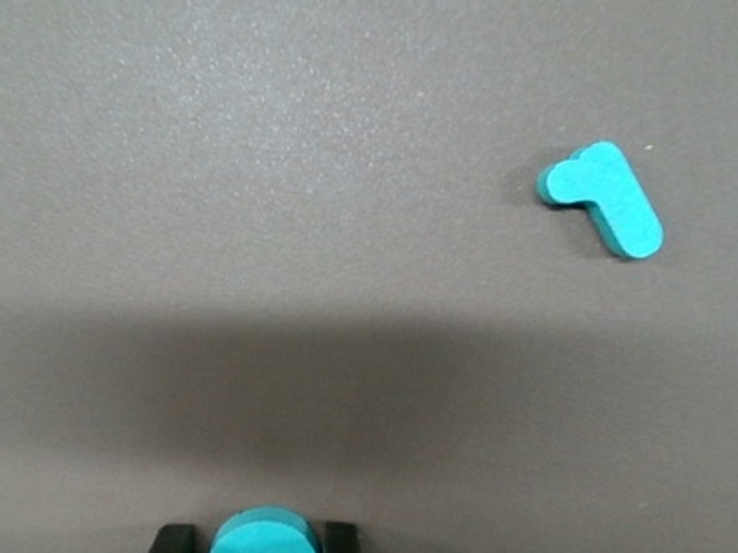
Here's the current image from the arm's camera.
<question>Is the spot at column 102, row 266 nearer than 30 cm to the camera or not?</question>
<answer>yes</answer>
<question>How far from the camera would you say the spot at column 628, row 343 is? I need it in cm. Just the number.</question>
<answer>15.8</answer>
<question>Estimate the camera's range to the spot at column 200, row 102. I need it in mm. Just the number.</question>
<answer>144</answer>
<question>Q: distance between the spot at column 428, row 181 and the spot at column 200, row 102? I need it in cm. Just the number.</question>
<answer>5.0</answer>
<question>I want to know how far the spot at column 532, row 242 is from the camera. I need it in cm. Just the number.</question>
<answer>15.4</answer>
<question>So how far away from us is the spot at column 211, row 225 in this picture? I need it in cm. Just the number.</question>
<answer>14.6</answer>
